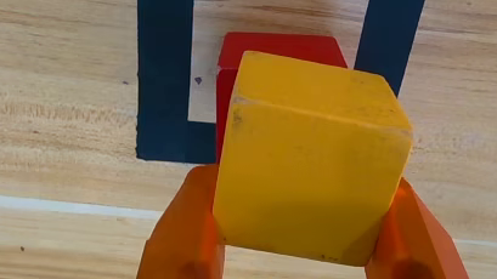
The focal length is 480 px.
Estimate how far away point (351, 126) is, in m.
0.106
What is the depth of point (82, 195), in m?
0.210
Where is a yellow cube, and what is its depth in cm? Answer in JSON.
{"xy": [318, 140], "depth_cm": 10.8}
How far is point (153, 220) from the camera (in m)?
0.217
